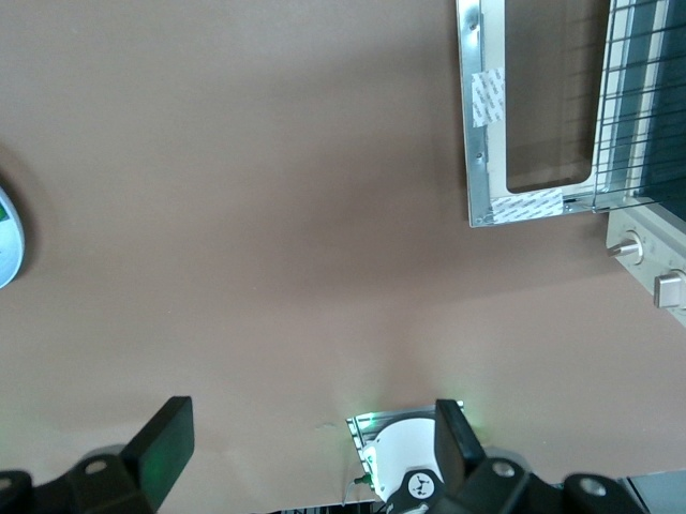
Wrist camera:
1. Is a door visible? Reply YES or NO.
YES
2. Where along the depth axis is the point at x=145, y=39, counting from the camera, in mm?
405 mm
3. Can you see the round knobs? Reply YES or NO.
YES
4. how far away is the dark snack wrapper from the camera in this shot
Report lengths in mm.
not in frame
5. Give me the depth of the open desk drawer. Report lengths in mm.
open desk drawer not visible
